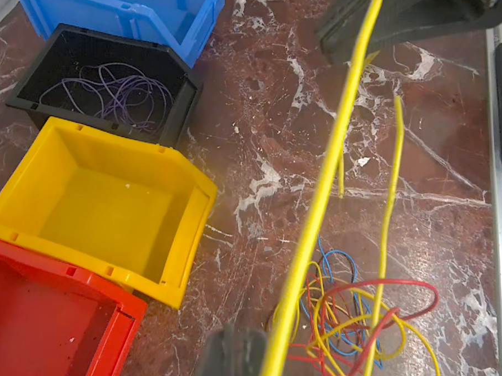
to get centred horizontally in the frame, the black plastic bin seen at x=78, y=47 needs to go right.
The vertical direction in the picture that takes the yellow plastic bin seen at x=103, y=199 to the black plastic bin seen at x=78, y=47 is up.
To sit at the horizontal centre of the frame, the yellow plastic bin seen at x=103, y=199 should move right.
